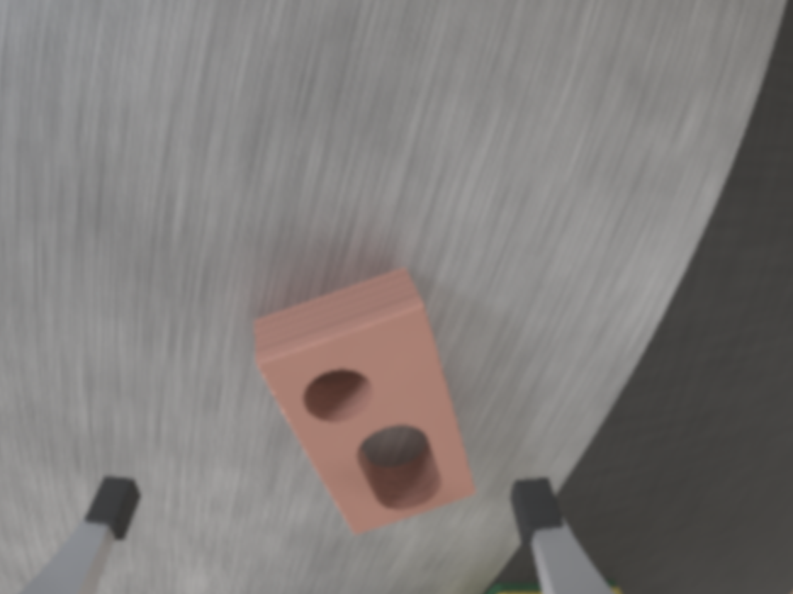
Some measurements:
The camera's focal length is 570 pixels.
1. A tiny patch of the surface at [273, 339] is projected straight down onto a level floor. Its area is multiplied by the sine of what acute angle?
0°.
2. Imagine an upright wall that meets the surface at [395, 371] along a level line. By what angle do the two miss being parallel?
90°.
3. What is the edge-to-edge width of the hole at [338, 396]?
2 cm.
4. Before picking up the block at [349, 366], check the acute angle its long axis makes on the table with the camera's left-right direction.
75°.
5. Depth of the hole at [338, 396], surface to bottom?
2 cm.
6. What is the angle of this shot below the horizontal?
55°.
